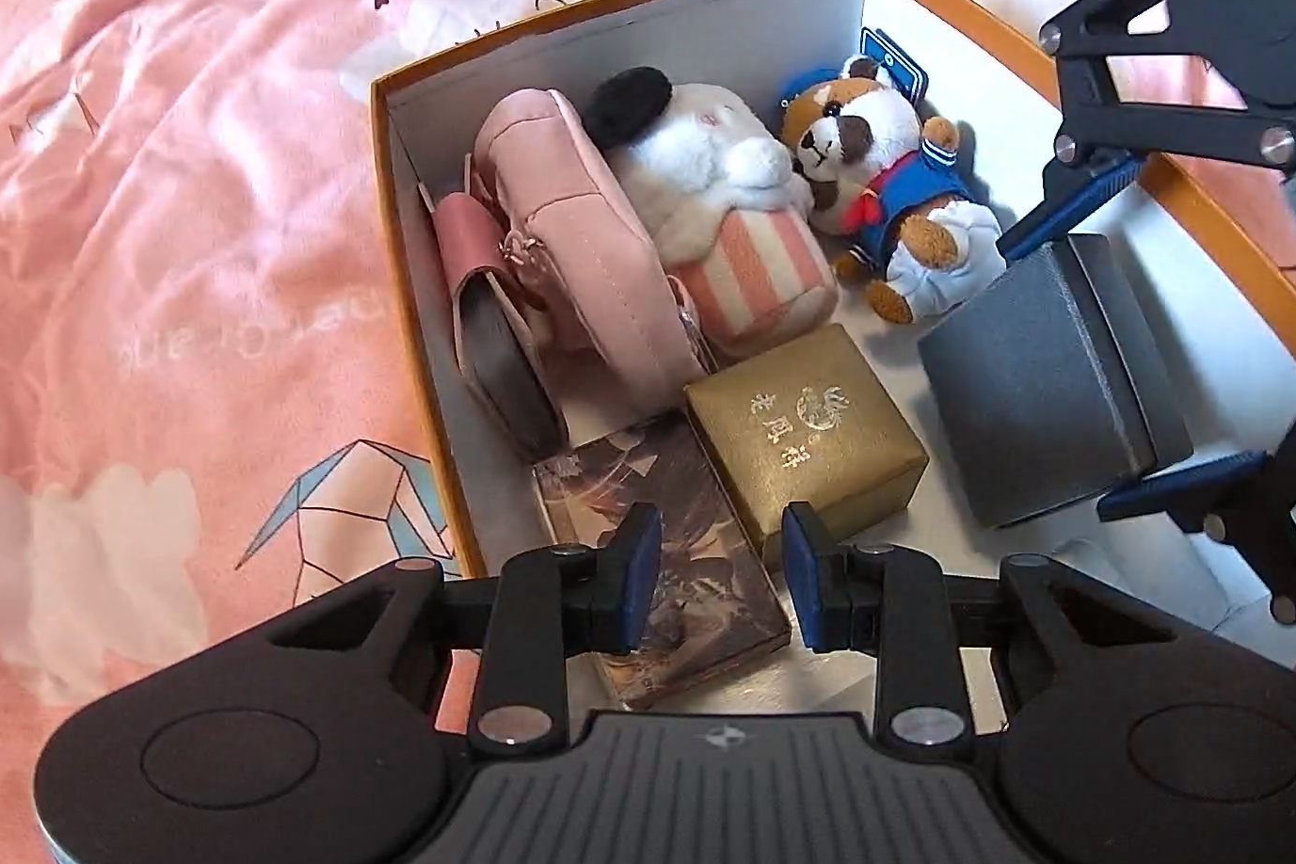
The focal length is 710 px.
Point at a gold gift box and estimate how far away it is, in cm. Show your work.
Position in the image: (805, 434)
Endpoints: (724, 483), (893, 401)
Size in pixels = √((893 − 724)² + (483 − 401)²) = 188 px
True size ≈ 5.9 cm
Distance = focal length × true size / size in pixels = 710 × 5.9 / 188 = 22.3 cm
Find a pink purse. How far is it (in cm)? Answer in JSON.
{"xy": [581, 243], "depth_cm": 21.0}
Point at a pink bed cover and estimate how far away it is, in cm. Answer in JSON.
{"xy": [203, 100], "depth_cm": 30.7}
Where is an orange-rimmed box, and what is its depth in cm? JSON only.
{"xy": [629, 0], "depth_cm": 24.3}
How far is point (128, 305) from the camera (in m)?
0.236
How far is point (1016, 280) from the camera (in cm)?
19.7
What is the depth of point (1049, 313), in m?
0.186
